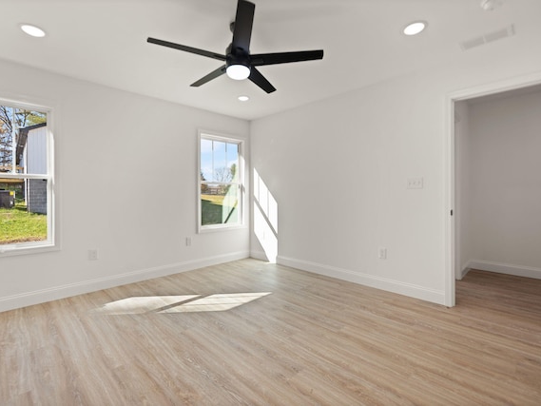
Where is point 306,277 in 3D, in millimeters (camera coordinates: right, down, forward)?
(510, 1048, 4098)

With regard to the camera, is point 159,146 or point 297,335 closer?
point 297,335

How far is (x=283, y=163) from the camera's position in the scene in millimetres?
4739

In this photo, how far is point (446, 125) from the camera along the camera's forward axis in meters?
3.06

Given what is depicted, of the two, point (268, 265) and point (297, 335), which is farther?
point (268, 265)

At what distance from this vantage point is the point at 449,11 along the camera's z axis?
2.16m

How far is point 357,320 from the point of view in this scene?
2.72 metres

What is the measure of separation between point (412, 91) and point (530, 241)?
9.51 ft

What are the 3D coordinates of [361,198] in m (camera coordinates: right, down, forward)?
(1.19, -0.06, 3.79)

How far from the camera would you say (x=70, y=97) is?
11.0 ft

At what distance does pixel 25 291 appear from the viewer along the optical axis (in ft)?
10.0

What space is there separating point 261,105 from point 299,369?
3.56 m

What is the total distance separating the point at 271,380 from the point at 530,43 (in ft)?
11.3

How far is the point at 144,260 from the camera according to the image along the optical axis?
157 inches

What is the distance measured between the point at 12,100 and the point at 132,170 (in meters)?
1.36

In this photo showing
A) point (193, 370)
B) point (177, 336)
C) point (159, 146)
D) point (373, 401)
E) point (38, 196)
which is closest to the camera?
point (373, 401)

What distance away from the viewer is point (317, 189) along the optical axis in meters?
4.29

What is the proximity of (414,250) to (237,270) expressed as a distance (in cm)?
247

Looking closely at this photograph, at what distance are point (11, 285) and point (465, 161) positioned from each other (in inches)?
237

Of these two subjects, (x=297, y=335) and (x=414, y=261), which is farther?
(x=414, y=261)

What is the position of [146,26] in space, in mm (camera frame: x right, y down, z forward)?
(-1010, -1445, 2370)

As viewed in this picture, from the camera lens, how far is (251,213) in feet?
17.5

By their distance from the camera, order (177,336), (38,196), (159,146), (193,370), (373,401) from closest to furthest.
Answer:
1. (373,401)
2. (193,370)
3. (177,336)
4. (38,196)
5. (159,146)
